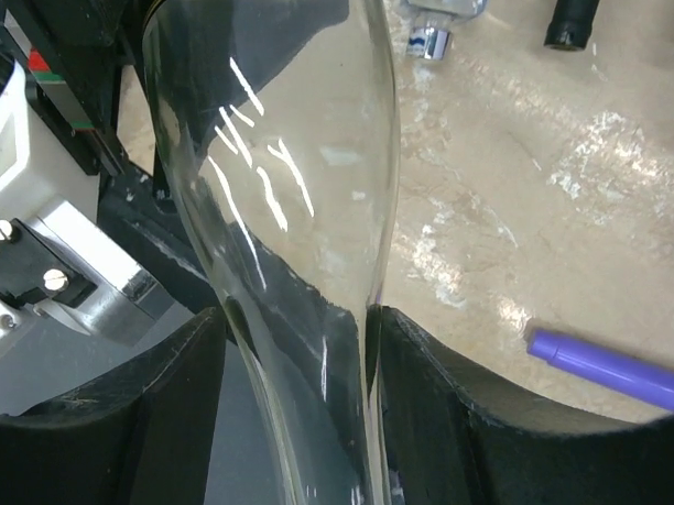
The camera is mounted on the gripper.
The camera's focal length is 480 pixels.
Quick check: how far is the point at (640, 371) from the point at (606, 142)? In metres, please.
0.202 m.
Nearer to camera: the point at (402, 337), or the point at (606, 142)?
The point at (402, 337).
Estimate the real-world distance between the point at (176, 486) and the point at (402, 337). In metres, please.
0.062 m.
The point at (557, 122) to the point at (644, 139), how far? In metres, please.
0.069 m.
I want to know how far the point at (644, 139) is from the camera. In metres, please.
0.412 m.
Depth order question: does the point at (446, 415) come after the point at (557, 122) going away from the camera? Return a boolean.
False
